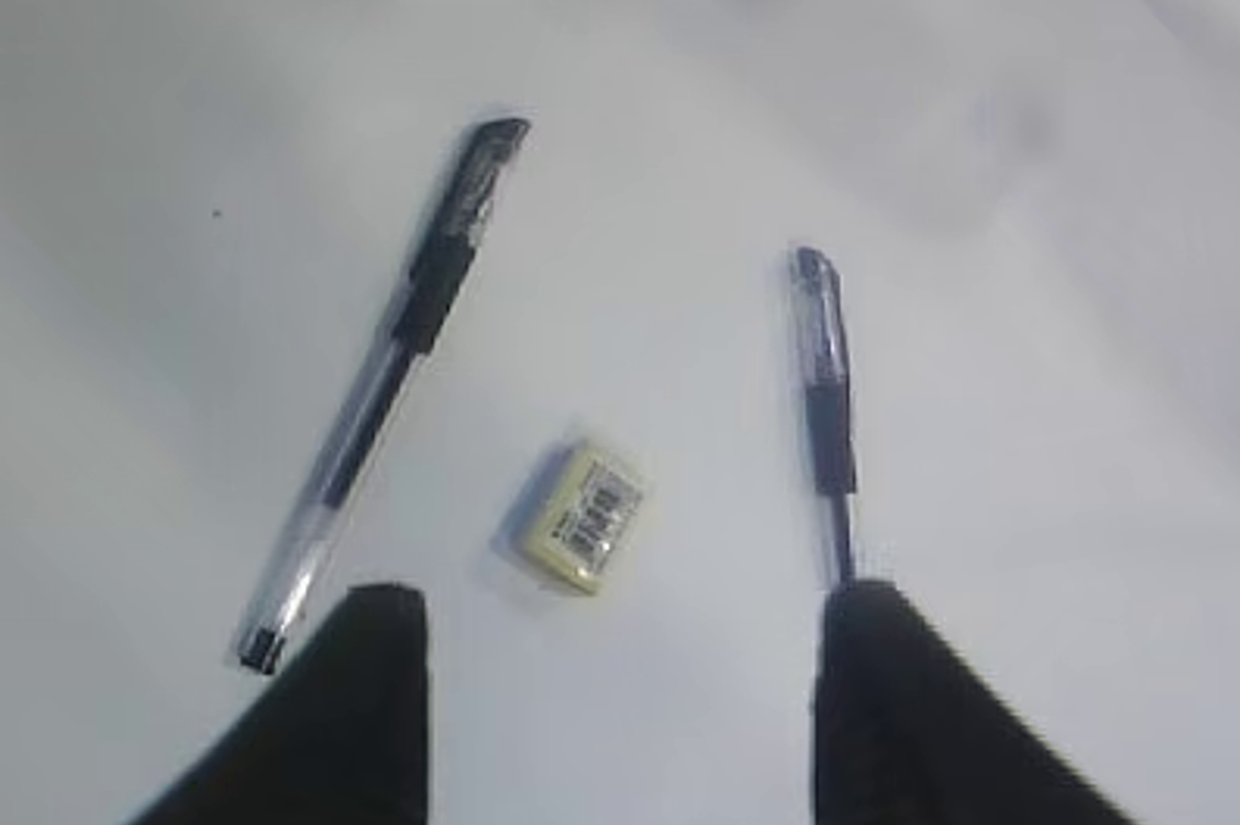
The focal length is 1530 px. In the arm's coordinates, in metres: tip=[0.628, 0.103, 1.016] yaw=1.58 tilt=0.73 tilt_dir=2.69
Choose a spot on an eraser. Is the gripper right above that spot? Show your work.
Eraser: at (582, 517)
Spot straight below the gripper: (195, 704)
Gap right in the picture ≈ 0.086 m
Gap up in the picture ≈ 0.045 m
Picture right, in the arm's axes = (cos(yaw), sin(yaw)) = (cos(1.58), sin(1.58)) = (-0.009, 1.000)
Picture up, in the arm's axes = (-sin(yaw), cos(yaw)) = (-1.000, -0.009)
Move = gap right × picture right + gap up × picture up = 0.086 × (-0.009, 1.000) + 0.045 × (-1.000, -0.009) = (-0.046, 0.086) m
New position = tip + move = (0.628, 0.103) + (-0.046, 0.086) = (0.582, 0.189) m
Distance to move = √((-0.046)² + 0.086²) = 0.098 m
Lined up (within 0.02 m)? 0.098 ≥ 0.02, so no
